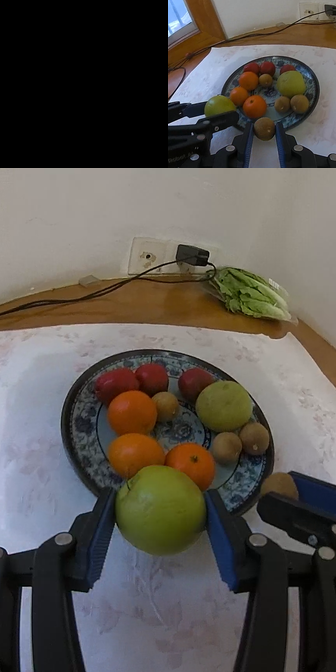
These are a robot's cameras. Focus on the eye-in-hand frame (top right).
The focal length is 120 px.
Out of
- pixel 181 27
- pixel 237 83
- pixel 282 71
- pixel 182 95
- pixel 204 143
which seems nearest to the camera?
pixel 204 143

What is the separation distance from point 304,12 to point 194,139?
0.549m

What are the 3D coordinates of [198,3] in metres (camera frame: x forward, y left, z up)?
(0.363, 0.223, 0.326)

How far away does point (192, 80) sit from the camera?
328 millimetres

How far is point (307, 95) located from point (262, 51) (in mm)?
199

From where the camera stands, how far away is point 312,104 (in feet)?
0.507

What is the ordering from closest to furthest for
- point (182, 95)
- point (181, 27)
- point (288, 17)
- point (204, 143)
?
point (204, 143) < point (182, 95) < point (288, 17) < point (181, 27)

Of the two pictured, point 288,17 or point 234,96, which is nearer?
point 234,96

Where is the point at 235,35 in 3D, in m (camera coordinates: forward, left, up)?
(0.496, 0.074, 0.216)

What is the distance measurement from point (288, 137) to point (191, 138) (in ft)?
0.258

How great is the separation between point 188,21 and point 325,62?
790 mm

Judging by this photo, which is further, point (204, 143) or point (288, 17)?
point (288, 17)

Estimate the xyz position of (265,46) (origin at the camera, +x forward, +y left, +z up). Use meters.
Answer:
(0.350, -0.039, 0.114)

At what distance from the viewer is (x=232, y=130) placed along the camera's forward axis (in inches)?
7.21

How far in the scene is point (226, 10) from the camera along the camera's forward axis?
413mm

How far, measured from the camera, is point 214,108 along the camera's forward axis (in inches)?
5.63

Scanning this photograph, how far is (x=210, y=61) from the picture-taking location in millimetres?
377

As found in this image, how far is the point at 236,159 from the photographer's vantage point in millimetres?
69

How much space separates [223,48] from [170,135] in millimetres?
385

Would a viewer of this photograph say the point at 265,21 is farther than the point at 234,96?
Yes

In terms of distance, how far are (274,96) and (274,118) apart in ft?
0.142

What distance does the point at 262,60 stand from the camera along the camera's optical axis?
26.4 cm

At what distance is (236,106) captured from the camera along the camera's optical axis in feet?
0.677
